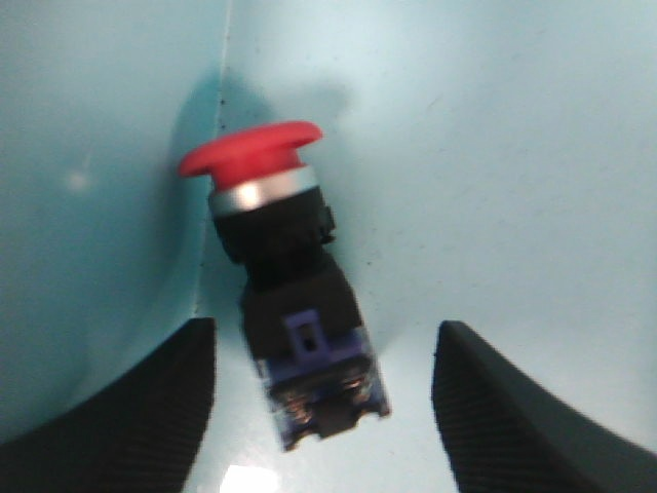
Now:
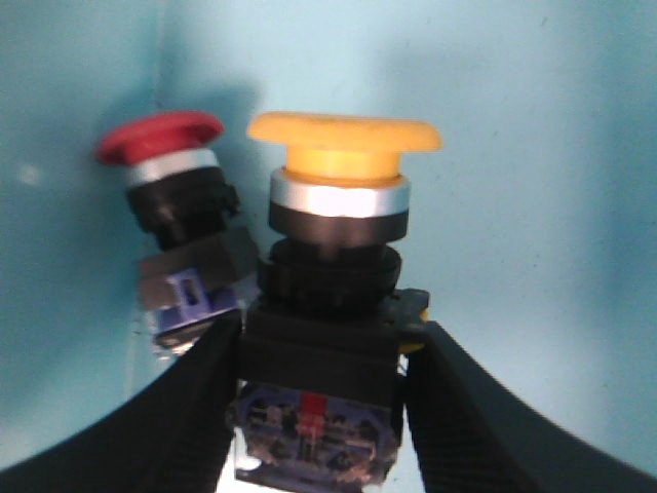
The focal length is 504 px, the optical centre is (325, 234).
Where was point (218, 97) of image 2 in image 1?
[299, 99]
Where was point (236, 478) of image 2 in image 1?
on the gripper
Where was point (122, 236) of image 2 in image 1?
[192, 256]
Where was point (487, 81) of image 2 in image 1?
[599, 109]
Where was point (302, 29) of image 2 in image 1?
[400, 31]
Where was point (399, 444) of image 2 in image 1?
on the gripper
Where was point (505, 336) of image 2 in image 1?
[598, 385]
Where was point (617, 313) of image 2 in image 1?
out of view
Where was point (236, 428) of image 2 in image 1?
on the gripper
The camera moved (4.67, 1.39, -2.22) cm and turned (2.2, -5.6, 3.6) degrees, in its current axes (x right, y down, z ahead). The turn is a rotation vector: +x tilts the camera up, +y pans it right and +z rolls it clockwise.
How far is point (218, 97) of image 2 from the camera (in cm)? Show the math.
Match in image 1: (299, 99)
Lens distortion: small
With the camera's turn undone = (299, 99) rotated by (-2.2, 5.6, -3.6) degrees = (341, 120)
Parallax in x = 341 - 218 = 123 px
Pixels from centre = 341 - 325 = 16 px
Depth = (focal length * move right - pixels from centre * move ahead) / parallax = (504 * 4.67 - 16 * (-2.22)) / 123 = (2353.68 - (-35.52)) / 123 = 2389.2 / 123 = 19.4 cm
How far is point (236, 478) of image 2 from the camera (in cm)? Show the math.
Match in image 1: it moves with the camera, so can't triangulate
Depth by eye: about 5.8 cm
